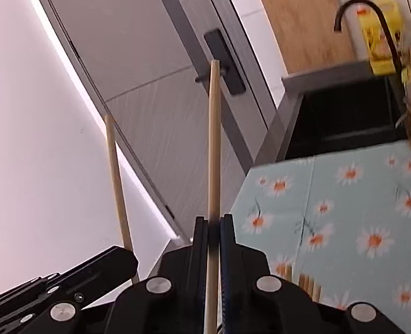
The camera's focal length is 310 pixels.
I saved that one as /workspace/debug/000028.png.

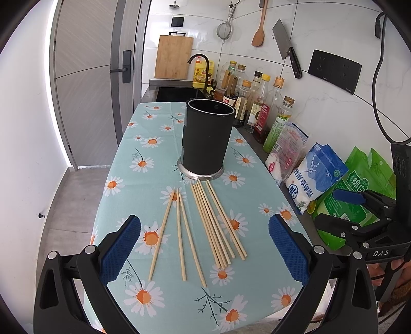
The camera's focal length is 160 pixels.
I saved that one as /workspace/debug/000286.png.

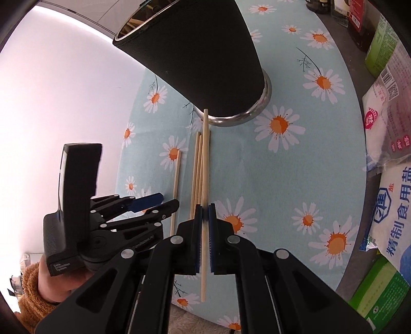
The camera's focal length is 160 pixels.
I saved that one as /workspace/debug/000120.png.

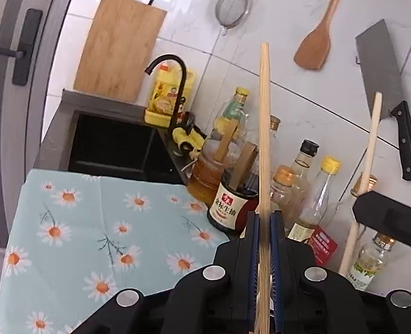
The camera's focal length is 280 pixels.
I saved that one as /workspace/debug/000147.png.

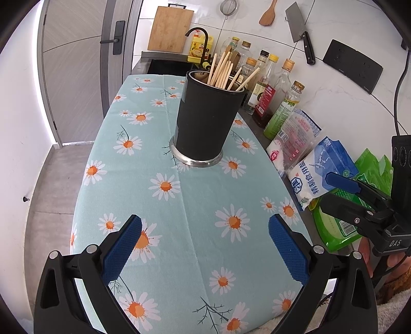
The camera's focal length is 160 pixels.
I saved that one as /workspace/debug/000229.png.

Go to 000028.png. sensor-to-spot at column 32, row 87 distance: 132cm.
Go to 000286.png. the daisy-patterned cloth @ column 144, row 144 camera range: 45cm.
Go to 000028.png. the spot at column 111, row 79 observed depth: 145cm.
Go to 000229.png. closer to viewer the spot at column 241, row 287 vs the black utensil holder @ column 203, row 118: The spot at column 241, row 287.
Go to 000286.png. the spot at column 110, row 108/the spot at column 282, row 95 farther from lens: The spot at column 110, row 108.
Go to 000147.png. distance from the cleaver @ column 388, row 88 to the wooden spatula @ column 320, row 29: 24cm.
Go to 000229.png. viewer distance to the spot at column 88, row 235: 18cm.
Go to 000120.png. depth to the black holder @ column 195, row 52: 9cm.
